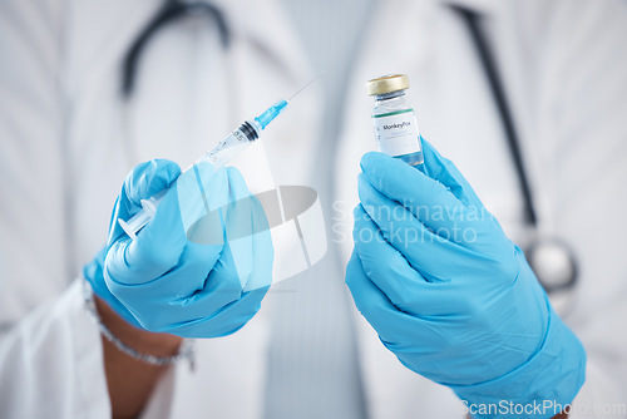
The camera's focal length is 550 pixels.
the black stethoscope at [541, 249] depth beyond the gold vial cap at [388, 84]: 119 mm
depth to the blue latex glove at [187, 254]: 250 mm
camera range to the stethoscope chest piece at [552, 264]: 356 mm
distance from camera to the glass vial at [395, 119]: 246 mm
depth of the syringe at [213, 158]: 273 mm
